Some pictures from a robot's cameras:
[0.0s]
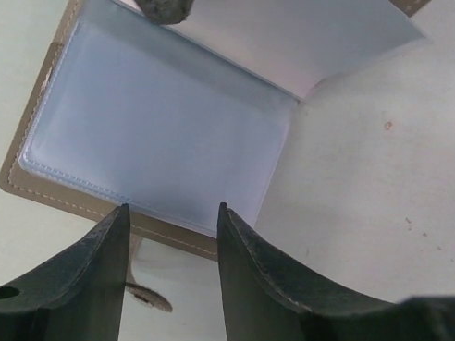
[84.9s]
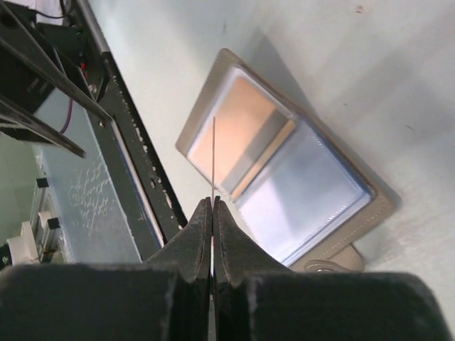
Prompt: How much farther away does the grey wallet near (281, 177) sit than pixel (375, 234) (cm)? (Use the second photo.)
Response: 3.2 cm

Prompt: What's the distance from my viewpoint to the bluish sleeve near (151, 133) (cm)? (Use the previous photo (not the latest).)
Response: 15.3 cm

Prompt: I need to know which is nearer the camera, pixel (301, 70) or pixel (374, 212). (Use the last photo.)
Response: pixel (374, 212)

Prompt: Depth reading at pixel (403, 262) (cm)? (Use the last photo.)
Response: 17.8 cm

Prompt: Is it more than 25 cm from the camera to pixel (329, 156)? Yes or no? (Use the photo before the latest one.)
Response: no

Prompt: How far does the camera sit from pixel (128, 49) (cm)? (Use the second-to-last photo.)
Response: 14.2 cm

